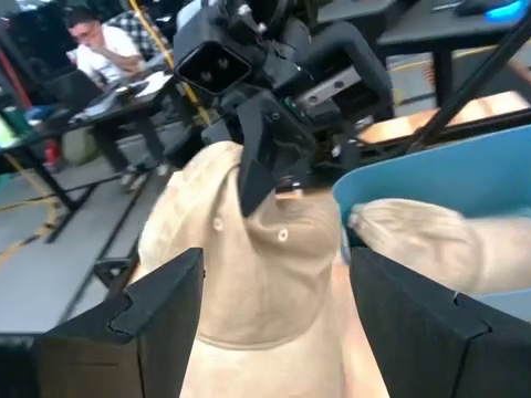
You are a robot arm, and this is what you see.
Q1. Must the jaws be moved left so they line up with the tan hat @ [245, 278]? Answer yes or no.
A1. yes

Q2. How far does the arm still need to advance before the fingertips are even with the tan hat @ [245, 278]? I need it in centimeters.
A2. Around 9 cm to go.

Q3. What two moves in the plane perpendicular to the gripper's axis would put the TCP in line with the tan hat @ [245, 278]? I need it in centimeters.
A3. Go 1 cm left and 6 cm down.

